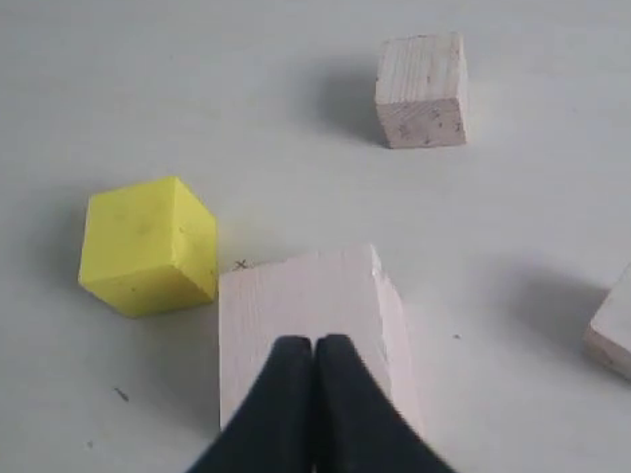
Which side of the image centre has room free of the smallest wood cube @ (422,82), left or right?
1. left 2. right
1. left
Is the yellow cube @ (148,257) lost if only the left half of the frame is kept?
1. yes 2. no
2. no
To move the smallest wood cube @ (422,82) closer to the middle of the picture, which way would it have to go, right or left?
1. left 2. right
1. left
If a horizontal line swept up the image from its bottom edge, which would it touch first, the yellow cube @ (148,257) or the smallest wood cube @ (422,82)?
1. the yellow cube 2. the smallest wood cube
1. the yellow cube
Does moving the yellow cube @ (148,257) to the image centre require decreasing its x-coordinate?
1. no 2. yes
1. no
